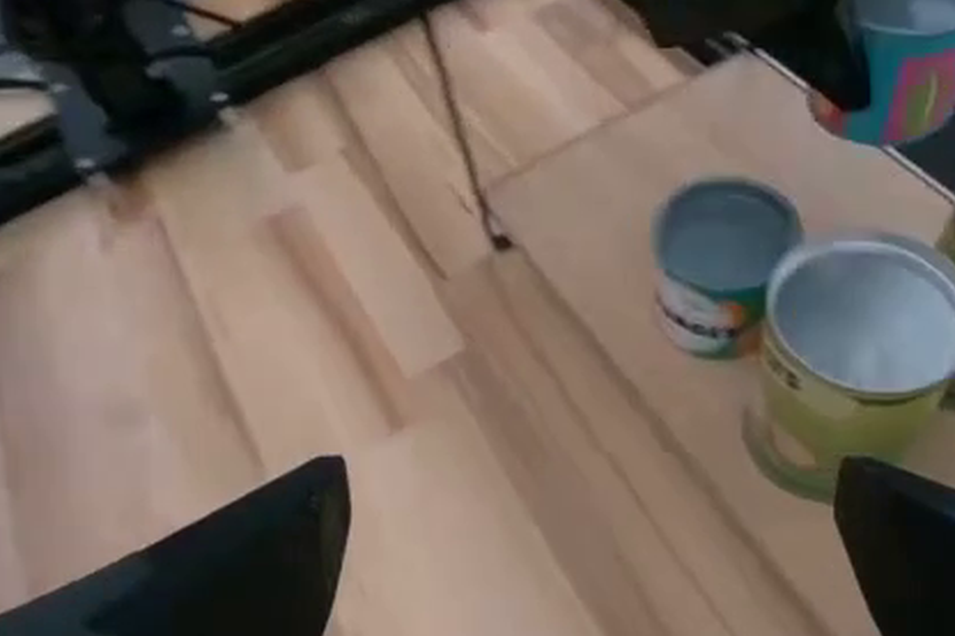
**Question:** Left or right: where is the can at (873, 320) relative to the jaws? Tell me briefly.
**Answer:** Right, I think.

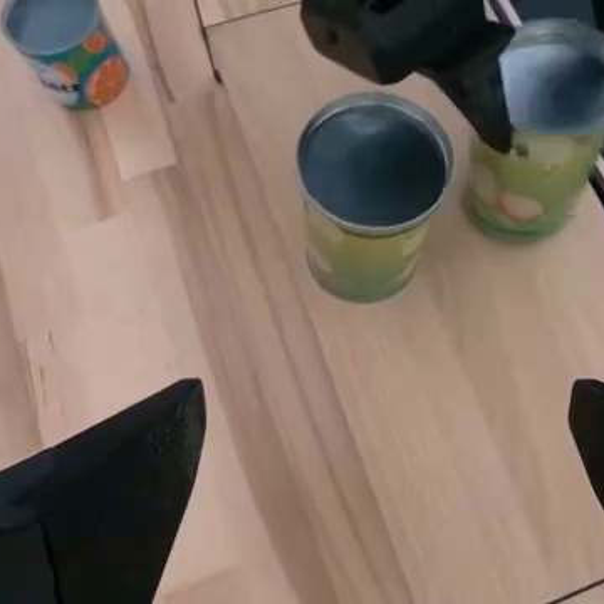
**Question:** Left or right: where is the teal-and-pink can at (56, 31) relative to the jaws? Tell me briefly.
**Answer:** Left, I think.

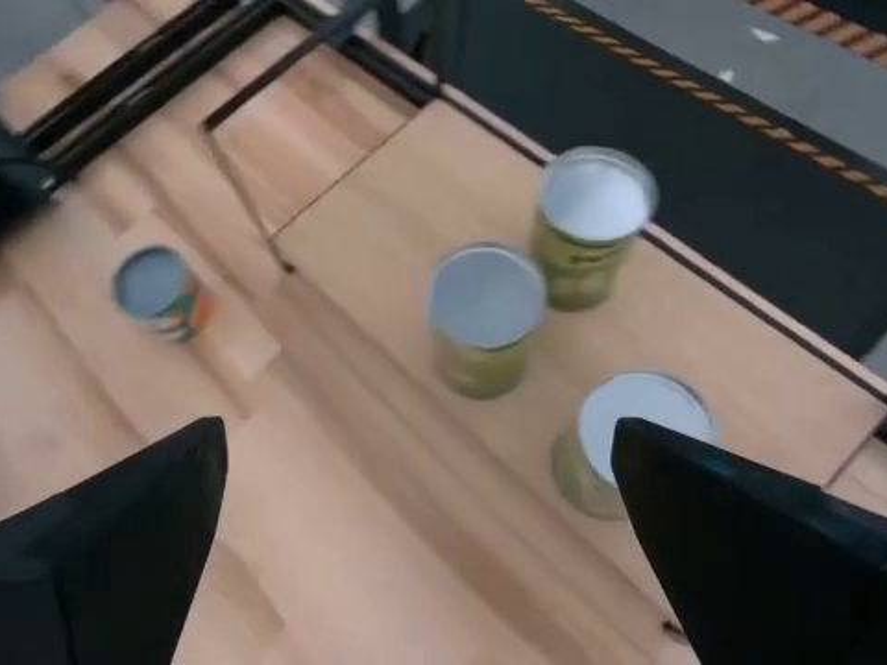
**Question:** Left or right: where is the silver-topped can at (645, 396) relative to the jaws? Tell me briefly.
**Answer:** Right, I think.

